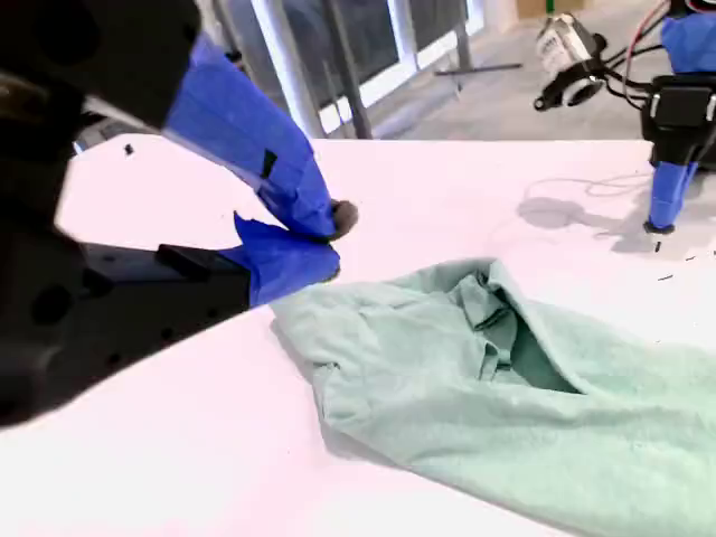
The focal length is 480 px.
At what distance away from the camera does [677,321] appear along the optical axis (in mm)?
231

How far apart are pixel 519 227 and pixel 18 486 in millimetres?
337

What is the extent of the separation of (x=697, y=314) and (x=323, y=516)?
0.646ft

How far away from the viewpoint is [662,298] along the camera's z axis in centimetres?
24.5

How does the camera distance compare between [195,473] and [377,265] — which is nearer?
[195,473]

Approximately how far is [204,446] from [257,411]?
0.103ft

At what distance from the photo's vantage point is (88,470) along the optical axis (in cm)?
26.4

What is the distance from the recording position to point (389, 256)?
1.118ft

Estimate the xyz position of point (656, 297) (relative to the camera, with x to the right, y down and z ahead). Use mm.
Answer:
(137, 21, 246)

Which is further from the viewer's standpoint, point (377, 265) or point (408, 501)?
point (377, 265)

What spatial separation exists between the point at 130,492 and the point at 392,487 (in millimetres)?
135

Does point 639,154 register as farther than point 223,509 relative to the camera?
Yes

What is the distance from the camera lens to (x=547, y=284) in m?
0.28

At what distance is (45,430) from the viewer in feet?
0.98

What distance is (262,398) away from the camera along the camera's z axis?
0.891 feet

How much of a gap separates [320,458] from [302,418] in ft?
0.09

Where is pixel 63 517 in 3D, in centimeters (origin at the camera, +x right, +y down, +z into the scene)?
(-15.9, 14.1, 24.6)

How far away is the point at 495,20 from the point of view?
7.900 ft

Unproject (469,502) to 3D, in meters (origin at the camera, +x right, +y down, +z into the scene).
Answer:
(0.035, 0.109, 0.199)

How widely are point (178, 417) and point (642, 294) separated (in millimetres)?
262

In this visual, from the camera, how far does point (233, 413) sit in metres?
0.27
